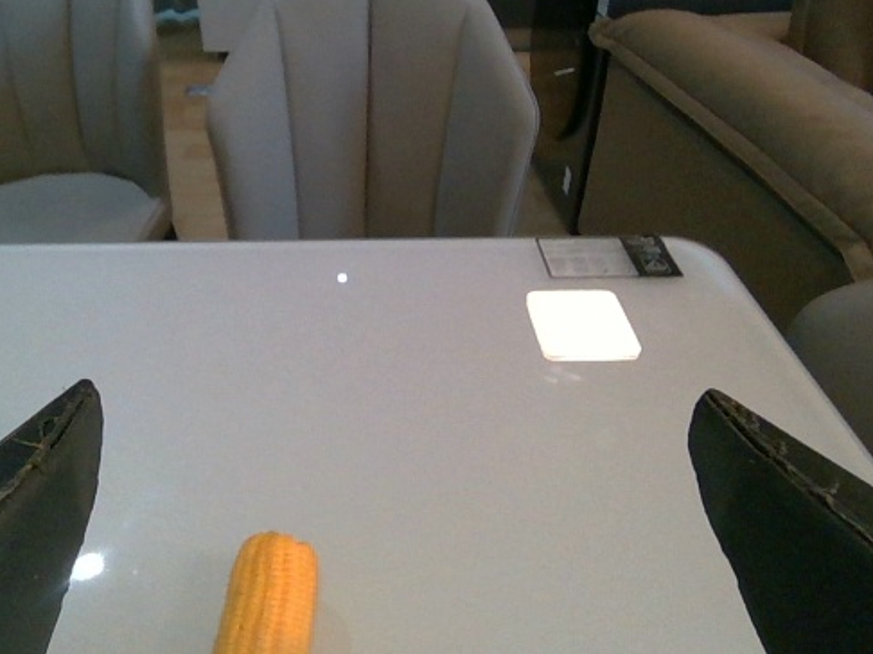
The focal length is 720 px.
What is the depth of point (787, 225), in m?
1.11
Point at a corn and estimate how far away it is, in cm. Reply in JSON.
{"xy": [266, 602], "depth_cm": 37.9}
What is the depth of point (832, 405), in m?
0.58
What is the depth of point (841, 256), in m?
0.98
